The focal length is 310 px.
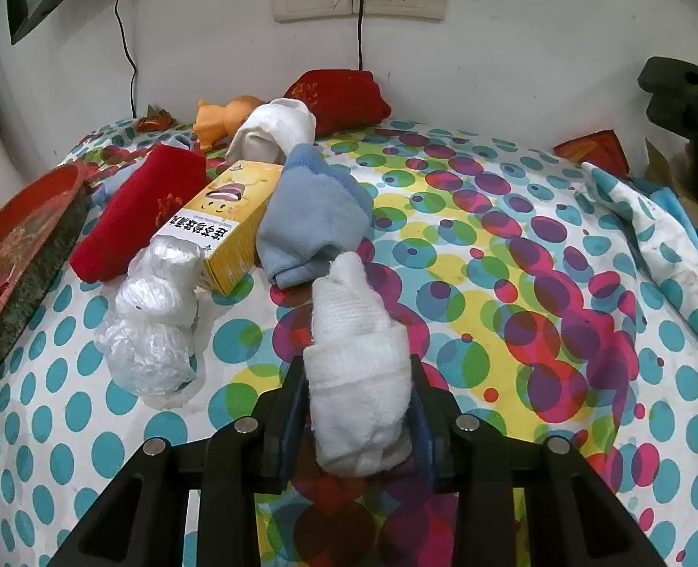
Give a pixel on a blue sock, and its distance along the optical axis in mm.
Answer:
(312, 218), 137 mm

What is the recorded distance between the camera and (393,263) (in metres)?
0.17

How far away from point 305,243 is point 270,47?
10.85 inches

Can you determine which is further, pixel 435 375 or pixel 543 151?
pixel 543 151

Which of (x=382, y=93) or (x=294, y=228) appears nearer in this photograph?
(x=294, y=228)

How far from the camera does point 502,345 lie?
0.431 ft

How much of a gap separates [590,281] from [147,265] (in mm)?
238

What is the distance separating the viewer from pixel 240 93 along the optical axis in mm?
315

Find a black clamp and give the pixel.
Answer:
(678,109)

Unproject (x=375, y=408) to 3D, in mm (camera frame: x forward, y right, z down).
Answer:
(78, 7, 33)

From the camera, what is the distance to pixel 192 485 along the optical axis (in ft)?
0.21

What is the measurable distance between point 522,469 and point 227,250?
0.15 meters

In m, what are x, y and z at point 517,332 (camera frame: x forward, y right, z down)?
(0.135, 0.081, 0.024)

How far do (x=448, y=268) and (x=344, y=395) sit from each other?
10.7 centimetres

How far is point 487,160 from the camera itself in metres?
0.24

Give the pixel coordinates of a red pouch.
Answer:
[338,98]

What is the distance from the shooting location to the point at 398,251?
0.566 feet

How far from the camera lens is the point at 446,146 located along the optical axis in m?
0.26

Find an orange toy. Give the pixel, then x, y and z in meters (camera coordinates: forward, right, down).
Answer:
[221,119], at (0.254, -0.123, -0.158)

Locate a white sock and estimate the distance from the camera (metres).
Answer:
(274, 131), 0.188 metres

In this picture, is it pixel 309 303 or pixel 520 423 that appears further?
pixel 309 303

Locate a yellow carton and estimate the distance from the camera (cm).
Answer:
(226, 226), 15.0 cm

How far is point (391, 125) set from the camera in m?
0.28
